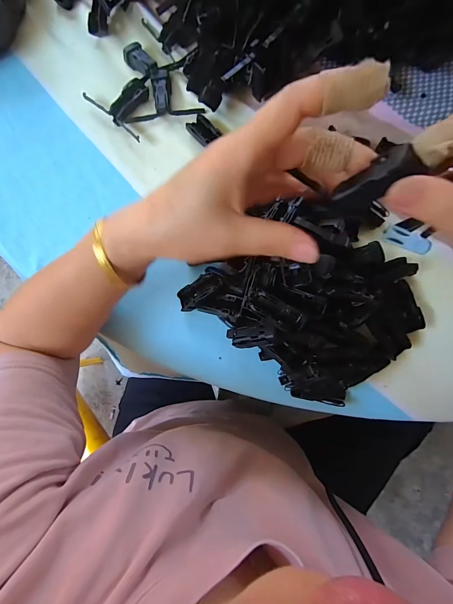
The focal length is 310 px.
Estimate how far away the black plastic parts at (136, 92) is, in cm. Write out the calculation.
Edge pixels: (96, 107), (203, 107)
Physical size ≈ 11.1 cm
Apparent size = 203 − 96 = 107 px
Depth = focal length × physical size / apparent size = 310 × 11.1 / 107 = 32.2 cm
